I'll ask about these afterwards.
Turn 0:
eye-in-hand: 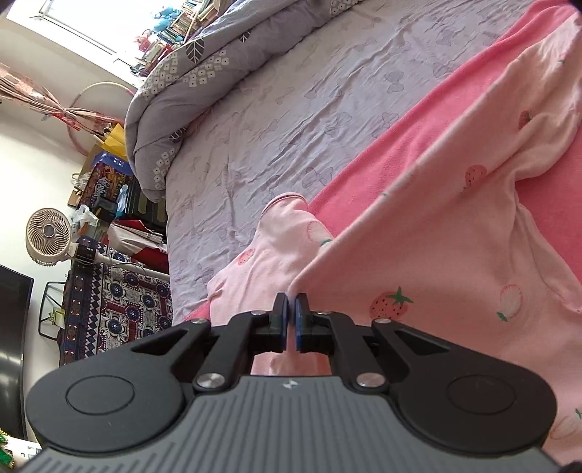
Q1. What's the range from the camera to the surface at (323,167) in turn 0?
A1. Approximately 393 millimetres.

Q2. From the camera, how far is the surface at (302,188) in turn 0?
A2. Approximately 407 millimetres.

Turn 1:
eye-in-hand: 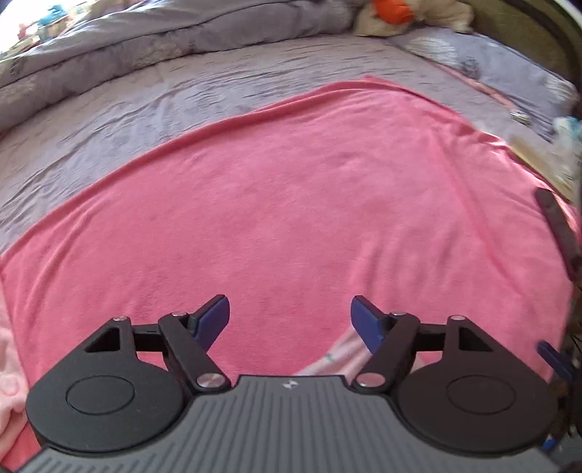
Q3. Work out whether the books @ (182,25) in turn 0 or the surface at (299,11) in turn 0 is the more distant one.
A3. The books @ (182,25) in turn 0.

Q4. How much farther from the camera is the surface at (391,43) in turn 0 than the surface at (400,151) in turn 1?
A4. 121 millimetres.

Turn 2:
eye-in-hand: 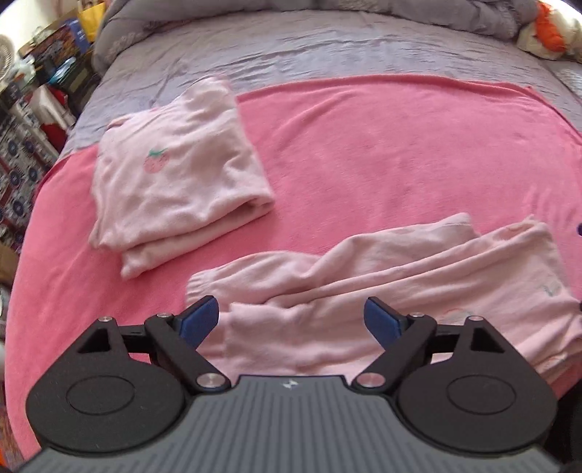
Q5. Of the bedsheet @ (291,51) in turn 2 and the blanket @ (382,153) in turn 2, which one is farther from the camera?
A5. The bedsheet.

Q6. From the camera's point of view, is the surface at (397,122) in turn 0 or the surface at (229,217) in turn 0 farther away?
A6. The surface at (229,217) in turn 0.

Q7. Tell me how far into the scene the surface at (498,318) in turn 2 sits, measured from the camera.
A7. Approximately 179 millimetres.

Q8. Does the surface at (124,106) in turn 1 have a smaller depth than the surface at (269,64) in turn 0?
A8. Yes.

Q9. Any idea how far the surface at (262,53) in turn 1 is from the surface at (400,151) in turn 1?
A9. Approximately 414 millimetres.

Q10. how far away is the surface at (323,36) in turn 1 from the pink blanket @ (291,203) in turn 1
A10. Approximately 590 millimetres.

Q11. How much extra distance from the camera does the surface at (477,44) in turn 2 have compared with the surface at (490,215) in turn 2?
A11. Approximately 289 millimetres.

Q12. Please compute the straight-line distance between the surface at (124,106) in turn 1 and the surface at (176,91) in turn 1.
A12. Approximately 115 millimetres.

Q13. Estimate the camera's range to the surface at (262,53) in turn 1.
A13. Approximately 490 millimetres.

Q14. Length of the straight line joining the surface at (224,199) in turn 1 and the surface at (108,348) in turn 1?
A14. Approximately 187 millimetres.

